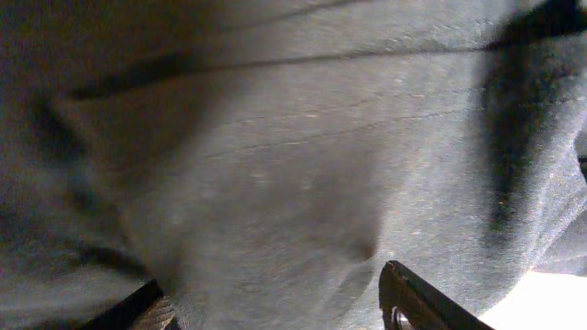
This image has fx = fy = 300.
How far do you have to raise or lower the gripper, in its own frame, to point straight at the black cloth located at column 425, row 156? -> Up by 2.8 centimeters
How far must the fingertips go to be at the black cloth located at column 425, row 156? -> About 6.2 centimeters
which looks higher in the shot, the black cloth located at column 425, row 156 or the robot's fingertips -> The black cloth located at column 425, row 156
